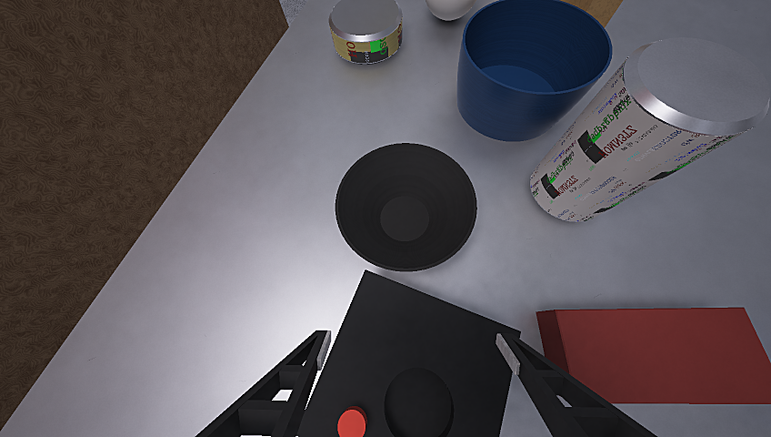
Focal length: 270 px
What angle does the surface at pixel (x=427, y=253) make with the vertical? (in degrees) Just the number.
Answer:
41
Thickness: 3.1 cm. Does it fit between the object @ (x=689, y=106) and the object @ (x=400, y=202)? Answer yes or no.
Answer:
Yes
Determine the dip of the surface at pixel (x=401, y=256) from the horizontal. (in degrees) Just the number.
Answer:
49
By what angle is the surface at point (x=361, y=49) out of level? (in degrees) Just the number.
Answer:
90
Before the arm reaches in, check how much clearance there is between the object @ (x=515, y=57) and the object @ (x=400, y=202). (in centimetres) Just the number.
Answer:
6.2
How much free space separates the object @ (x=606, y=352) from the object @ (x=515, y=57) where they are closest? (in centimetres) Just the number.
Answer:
15.6
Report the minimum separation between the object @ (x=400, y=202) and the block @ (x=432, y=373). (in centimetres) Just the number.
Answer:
0.5
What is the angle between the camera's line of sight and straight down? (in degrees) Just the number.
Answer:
22
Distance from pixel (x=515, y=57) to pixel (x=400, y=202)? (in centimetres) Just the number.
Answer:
21.5
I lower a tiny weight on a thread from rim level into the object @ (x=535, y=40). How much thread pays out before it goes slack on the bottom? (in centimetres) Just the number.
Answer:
6.4
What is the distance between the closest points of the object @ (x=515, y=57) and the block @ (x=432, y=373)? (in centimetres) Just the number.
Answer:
16.8
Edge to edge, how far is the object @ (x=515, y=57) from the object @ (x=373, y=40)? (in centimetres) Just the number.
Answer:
8.4
